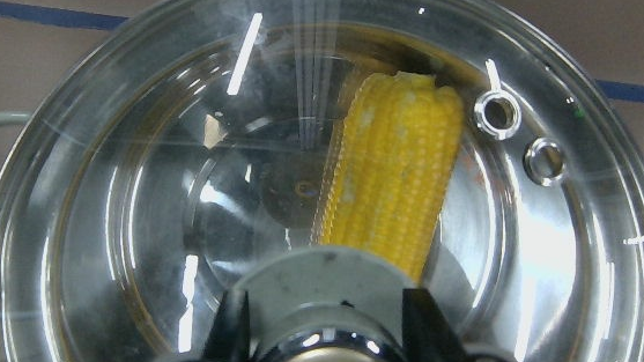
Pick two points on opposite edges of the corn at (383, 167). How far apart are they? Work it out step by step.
True size ≈ 4.9 cm
Edge pixels: (336, 154), (446, 185)
Size in the image = √((446 − 336)² + (185 − 154)²) = 114 px
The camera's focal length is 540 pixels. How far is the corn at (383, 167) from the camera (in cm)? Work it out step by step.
Depth = focal length × true size / size in the image = 540 × 4.9 / 114 = 23.2 cm
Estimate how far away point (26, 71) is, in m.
0.313
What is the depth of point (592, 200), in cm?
20.1
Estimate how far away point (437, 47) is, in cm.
20.4
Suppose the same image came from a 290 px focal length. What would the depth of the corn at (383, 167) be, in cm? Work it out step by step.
Depth = focal length × true size / size in the image = 290 × 4.9 / 114 = 12.5 cm
